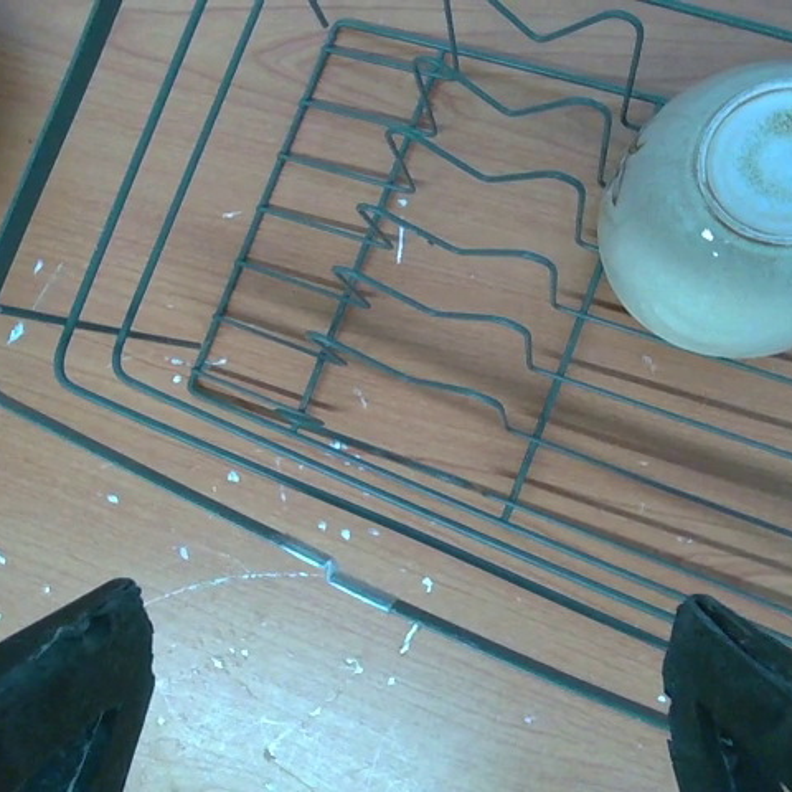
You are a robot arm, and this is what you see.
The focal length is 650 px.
[request] lateral delta fingertips to the small white bowl located at 759,202
Answer in mm.
[reply] 117 right
[request] How should the TCP move vertically in its camera image, up or down, to point straight at the small white bowl located at 759,202?
[reply] up
[request] Tell me whether the dish rack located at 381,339 is left or right of the end effector.
[reply] left
[request] Suppose you drive the end effector forward by 70 mm. Would you still come up short of the small white bowl located at 759,202? (Y/N)
[reply] Y.
